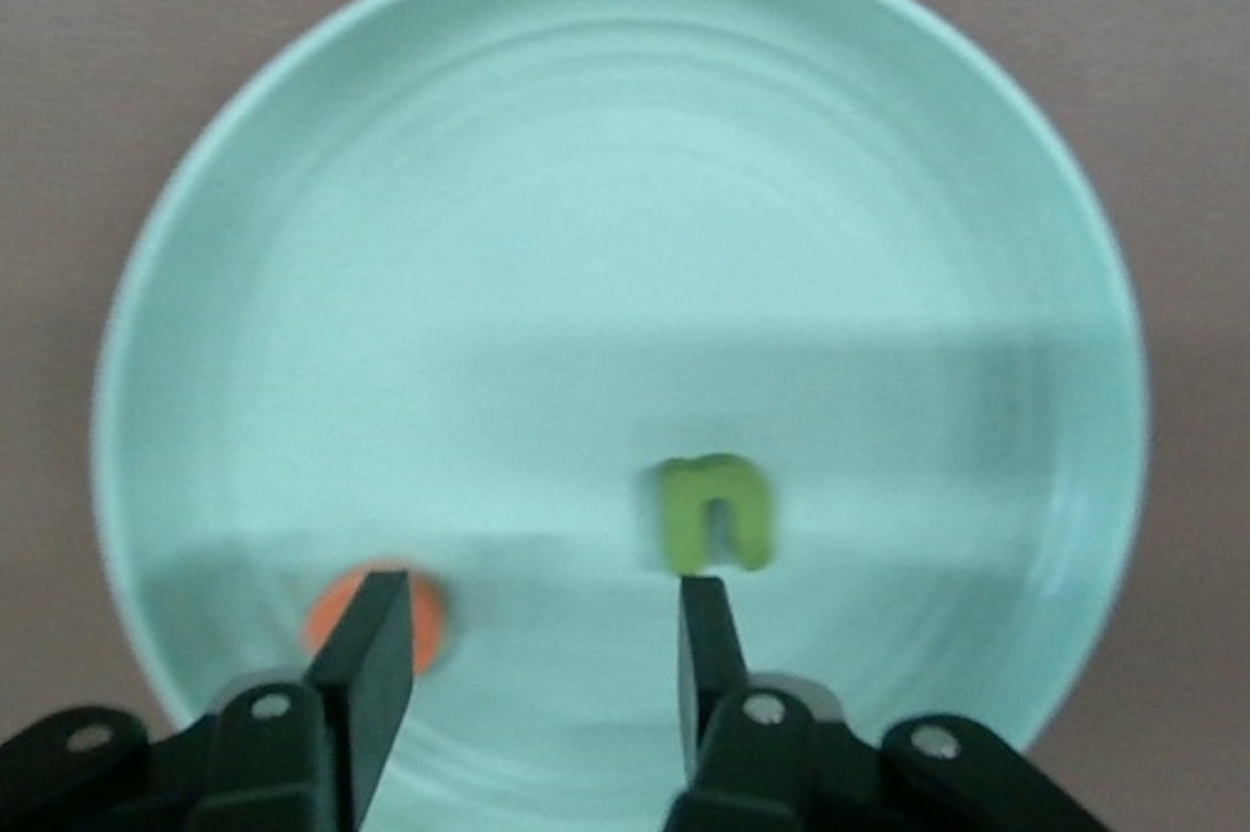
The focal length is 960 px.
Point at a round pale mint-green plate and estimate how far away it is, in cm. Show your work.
Pixel: (601, 203)
Endpoints: (104, 552), (1108, 230)
Apparent span = sqrt((1108 - 104)^2 + (552 - 230)^2) = 1054 px
Real span: about 19.4 cm
Depth = focal length * real span / apparent span = 960 * 19.4 / 1054 = 17.7 cm
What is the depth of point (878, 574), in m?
0.21
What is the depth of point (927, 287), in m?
0.20
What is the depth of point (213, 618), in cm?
18.4
